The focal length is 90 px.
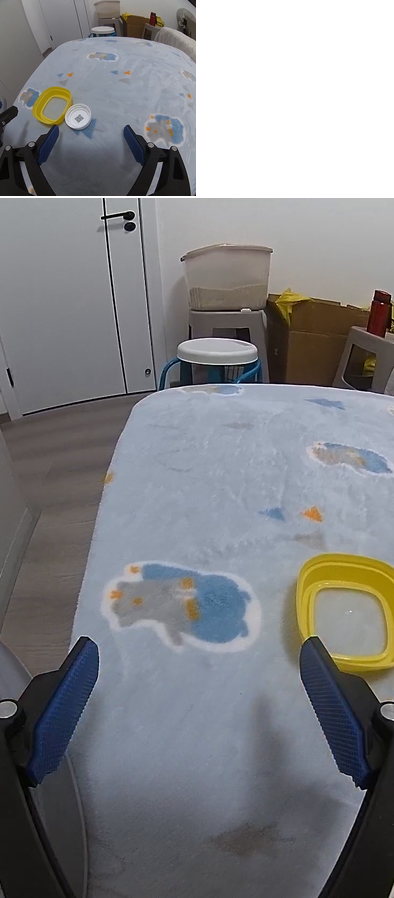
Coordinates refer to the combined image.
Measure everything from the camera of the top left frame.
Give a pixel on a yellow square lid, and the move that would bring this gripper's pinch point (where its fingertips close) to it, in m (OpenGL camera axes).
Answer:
[52,108], offset (-0.077, 0.022, -0.029)

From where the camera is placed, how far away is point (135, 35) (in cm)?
100.8

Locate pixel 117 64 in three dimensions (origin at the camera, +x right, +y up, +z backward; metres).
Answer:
(0.049, 0.084, -0.218)

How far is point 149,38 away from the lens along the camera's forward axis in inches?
32.83

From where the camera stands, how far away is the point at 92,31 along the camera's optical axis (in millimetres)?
807

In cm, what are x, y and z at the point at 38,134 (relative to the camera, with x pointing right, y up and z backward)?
(-10.2, -6.2, -12.6)

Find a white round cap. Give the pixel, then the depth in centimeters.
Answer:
(78, 116), 13.7 centimeters

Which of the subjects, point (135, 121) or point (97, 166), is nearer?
point (97, 166)

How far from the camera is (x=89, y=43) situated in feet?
1.09

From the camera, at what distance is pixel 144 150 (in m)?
0.07

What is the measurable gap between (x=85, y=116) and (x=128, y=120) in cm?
6.4

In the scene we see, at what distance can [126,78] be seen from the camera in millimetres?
184

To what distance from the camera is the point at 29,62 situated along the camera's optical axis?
0.61 meters

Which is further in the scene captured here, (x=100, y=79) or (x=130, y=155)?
(x=100, y=79)

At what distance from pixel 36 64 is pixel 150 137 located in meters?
0.97

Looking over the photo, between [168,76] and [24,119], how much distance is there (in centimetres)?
35.2

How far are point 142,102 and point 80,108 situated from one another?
4.13 inches

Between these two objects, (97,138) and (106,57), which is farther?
(106,57)

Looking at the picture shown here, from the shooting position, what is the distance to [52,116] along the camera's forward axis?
14.6 cm
